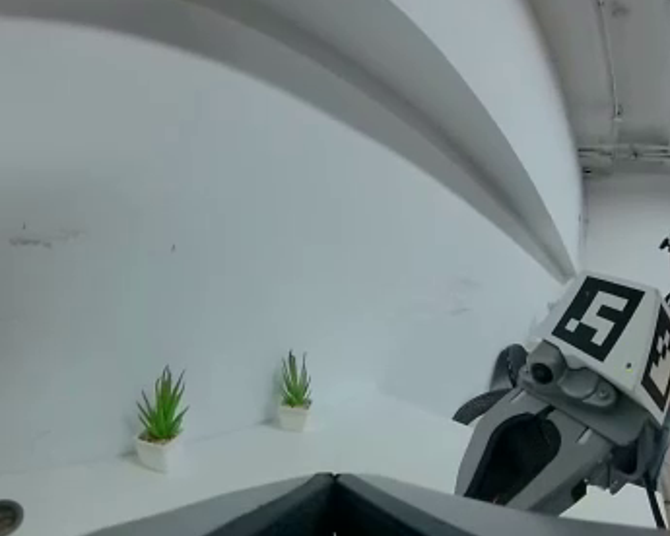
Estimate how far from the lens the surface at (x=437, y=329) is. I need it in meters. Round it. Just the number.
0.86
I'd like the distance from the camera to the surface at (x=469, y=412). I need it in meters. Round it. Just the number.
1.03
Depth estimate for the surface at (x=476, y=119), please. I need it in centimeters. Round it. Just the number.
74
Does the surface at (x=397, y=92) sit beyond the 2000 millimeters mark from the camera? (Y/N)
N
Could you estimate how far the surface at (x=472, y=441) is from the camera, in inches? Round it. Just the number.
8
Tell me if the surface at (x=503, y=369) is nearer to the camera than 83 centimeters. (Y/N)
N
